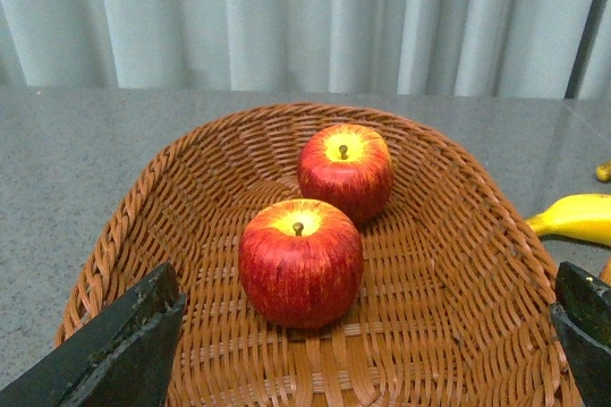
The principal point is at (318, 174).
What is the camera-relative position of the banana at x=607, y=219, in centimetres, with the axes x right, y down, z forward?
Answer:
(21.6, 3.4, 33.6)
